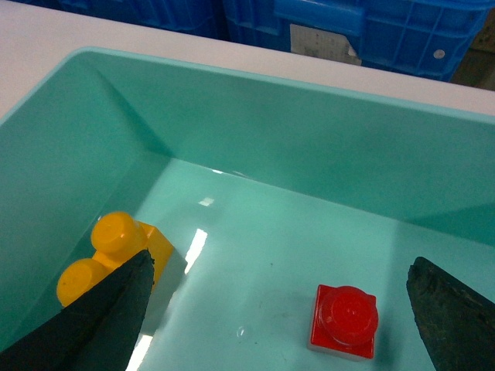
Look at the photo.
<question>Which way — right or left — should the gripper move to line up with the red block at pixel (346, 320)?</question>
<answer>Right</answer>
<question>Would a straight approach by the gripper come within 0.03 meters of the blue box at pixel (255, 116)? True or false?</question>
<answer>True</answer>
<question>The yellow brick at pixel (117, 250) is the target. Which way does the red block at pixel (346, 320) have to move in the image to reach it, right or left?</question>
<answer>Left</answer>
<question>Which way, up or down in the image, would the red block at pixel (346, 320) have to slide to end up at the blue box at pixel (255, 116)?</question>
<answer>Up</answer>
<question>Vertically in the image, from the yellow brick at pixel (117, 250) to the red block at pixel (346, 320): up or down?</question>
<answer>Down</answer>
